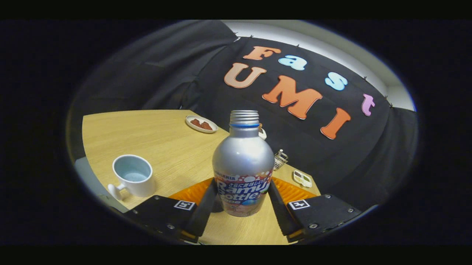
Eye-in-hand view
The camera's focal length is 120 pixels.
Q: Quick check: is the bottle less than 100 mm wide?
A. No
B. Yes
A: B. Yes
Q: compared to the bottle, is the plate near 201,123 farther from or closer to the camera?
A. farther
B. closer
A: A. farther
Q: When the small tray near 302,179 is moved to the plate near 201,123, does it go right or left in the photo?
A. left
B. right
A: A. left
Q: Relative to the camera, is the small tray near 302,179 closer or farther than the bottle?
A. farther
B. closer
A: A. farther
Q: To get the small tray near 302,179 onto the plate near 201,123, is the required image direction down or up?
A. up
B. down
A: A. up
